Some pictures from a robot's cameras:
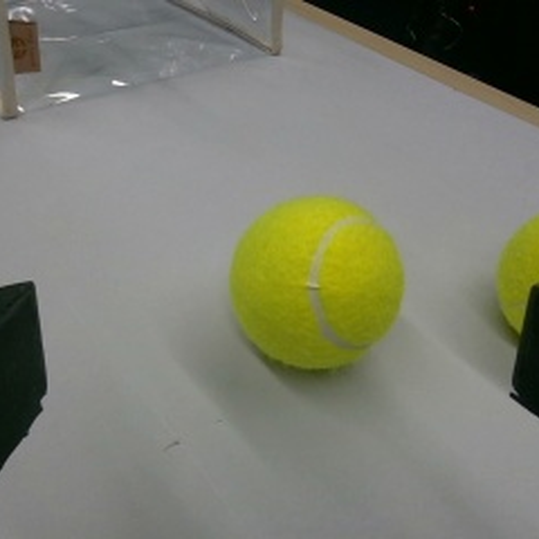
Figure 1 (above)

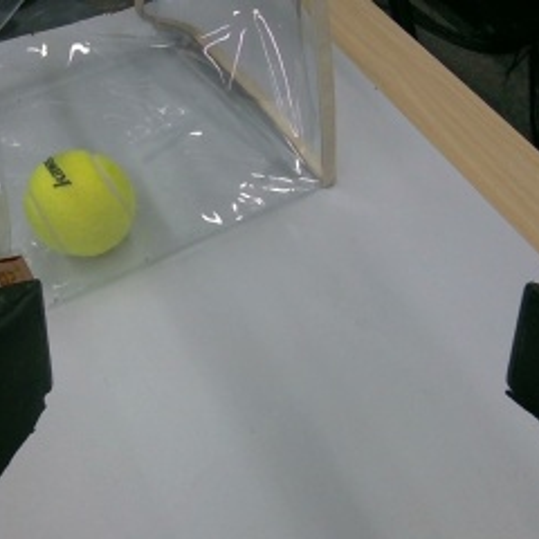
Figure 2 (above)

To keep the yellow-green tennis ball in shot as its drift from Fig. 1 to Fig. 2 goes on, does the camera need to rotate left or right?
left
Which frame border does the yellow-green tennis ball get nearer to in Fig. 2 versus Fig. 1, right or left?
left
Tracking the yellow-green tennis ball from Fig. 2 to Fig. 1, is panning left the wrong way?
yes
